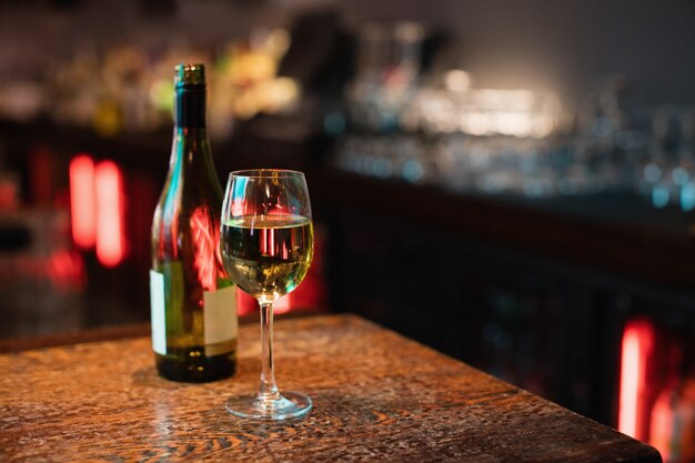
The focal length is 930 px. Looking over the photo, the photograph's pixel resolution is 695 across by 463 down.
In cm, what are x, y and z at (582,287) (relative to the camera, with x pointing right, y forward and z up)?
(60, 236, -14)

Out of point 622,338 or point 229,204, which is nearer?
point 229,204

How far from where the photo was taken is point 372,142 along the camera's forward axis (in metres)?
3.71

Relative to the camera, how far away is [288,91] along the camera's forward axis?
4.92 m

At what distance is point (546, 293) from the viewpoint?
101 inches

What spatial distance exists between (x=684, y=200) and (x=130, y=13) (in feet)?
20.5

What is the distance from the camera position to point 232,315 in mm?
1099

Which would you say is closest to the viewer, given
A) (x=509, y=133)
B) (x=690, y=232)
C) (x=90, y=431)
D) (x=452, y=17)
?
(x=90, y=431)

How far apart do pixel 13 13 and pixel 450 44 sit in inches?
267

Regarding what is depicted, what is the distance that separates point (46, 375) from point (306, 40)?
371 cm

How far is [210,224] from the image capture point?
1133mm

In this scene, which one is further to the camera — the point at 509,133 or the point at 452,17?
the point at 452,17

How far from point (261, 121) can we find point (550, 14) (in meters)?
1.58

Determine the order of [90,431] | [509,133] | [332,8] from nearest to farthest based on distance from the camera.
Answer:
[90,431]
[509,133]
[332,8]

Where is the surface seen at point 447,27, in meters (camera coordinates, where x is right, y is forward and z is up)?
(0.44, 4.08, 0.90)

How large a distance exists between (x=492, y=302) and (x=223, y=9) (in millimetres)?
4112

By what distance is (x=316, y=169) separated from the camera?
3559mm

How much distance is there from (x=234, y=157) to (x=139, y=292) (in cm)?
179

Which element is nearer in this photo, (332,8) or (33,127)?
(332,8)

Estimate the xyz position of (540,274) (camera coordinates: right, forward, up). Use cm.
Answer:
(52, 252, -12)

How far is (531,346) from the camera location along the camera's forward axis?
8.96ft

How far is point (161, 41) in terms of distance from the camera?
718cm

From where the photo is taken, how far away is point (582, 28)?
333 cm
